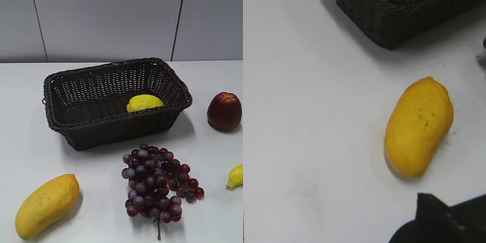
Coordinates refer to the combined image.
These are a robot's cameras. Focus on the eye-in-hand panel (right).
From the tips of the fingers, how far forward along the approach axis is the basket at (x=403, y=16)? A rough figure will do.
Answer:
28cm
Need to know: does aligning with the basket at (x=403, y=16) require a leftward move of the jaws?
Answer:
No
